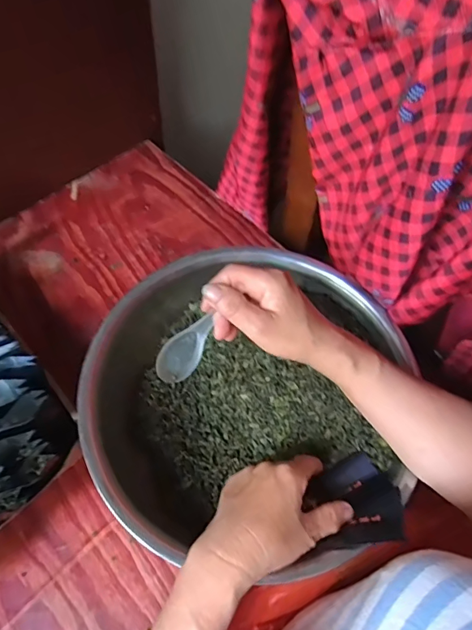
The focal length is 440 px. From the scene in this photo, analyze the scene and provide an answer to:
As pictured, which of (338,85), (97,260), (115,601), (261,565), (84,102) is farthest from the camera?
(84,102)

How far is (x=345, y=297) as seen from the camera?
0.504 metres

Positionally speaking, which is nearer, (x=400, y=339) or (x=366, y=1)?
(x=366, y=1)

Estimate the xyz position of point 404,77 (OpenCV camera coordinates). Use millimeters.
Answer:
(129, -181, 334)

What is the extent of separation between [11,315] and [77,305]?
0.278 ft

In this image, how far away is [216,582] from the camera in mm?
316

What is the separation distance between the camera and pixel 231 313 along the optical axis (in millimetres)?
367

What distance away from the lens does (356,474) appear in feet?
1.438

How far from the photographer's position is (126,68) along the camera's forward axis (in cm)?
70.7

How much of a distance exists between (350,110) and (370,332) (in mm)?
234

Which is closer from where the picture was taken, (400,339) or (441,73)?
(441,73)

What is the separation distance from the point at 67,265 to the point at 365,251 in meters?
0.407

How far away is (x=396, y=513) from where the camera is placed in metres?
0.378

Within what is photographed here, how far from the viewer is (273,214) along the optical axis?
0.709 meters

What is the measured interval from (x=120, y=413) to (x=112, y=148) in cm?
50.0

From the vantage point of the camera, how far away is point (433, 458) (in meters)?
0.366

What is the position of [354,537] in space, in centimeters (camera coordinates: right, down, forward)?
(10.7, 20.1, 39.5)

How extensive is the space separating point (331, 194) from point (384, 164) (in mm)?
94

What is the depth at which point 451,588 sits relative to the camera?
26.1cm

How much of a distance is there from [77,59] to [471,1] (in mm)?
627

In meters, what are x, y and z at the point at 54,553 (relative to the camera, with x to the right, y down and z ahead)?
(-0.185, 0.243, 0.446)

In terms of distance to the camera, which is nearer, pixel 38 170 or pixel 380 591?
pixel 380 591

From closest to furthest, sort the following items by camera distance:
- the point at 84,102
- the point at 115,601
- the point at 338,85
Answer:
1. the point at 338,85
2. the point at 115,601
3. the point at 84,102
